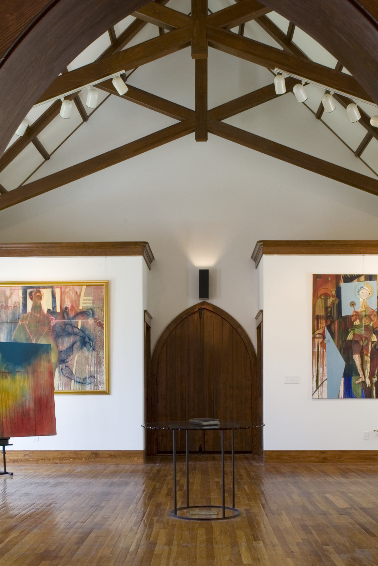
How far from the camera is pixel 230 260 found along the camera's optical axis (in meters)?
12.1

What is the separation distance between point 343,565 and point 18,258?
7241mm

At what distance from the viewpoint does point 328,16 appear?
2526 millimetres

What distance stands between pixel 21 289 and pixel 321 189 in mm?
5205

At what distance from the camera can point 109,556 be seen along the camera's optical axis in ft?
16.3

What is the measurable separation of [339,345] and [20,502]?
5.11 m

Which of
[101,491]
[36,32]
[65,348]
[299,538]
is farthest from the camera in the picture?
[65,348]

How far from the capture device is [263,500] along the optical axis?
7.26 m

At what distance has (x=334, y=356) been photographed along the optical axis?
10.3 metres

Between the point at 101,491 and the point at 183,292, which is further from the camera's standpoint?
the point at 183,292

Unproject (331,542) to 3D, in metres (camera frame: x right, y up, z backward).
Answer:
(1.09, -1.98, -5.34)

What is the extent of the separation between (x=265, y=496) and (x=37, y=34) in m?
6.10

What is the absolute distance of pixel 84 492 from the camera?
25.6 feet

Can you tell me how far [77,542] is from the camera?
5.46 m

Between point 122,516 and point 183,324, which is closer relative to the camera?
point 122,516

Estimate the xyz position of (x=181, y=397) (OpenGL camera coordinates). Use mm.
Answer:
(-130, -1942, -11978)

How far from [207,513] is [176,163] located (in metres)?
7.00

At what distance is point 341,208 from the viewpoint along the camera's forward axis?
39.2 feet

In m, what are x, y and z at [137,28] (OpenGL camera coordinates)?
(-0.69, 3.45, -9.88)

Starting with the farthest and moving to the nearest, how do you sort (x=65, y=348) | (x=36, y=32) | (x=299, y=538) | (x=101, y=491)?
(x=65, y=348) > (x=101, y=491) > (x=299, y=538) > (x=36, y=32)

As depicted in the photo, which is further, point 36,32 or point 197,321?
point 197,321

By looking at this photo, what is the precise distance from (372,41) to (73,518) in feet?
17.1

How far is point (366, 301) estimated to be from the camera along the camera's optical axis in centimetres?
1037
